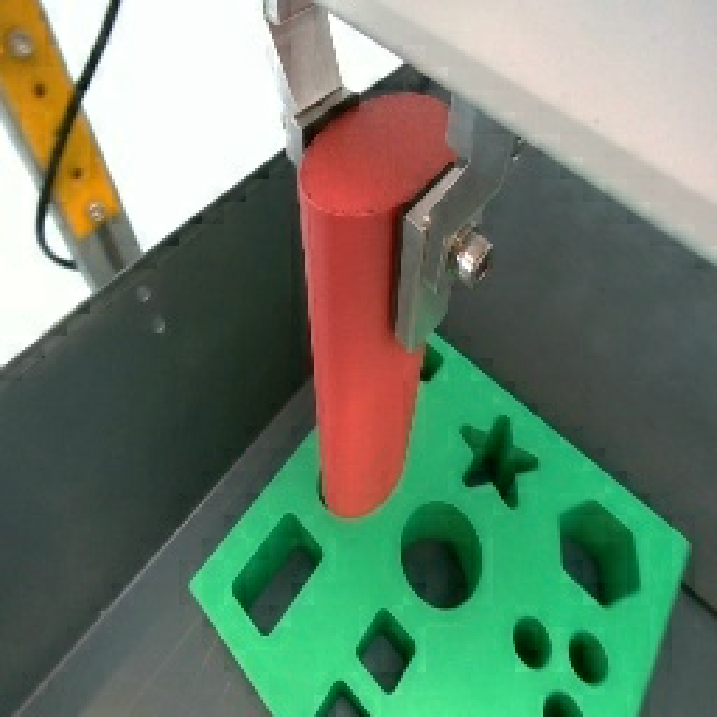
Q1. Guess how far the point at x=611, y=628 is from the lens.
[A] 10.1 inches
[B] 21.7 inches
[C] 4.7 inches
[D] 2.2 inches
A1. A

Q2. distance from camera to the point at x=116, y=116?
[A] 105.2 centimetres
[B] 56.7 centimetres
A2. B

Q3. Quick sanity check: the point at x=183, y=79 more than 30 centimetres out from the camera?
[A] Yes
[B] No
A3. A

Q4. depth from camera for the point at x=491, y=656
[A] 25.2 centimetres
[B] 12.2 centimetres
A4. A

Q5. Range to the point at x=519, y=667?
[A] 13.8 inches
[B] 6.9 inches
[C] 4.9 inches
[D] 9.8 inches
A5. D

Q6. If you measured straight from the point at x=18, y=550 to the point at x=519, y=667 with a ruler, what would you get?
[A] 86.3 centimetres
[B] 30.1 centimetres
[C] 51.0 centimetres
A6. B

